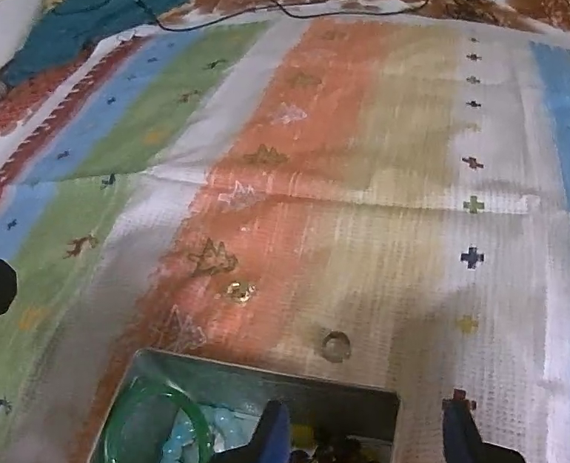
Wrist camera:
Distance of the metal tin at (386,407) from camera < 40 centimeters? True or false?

True

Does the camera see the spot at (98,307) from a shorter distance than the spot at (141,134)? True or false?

True

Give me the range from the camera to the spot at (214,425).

It's about 24.9 centimeters away.

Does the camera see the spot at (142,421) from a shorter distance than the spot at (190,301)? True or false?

True

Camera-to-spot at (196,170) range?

Its depth is about 42.7 centimeters.

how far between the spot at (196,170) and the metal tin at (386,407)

It comes to 30.1 centimeters.

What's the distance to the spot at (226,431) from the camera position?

Depth: 24.5 centimeters.

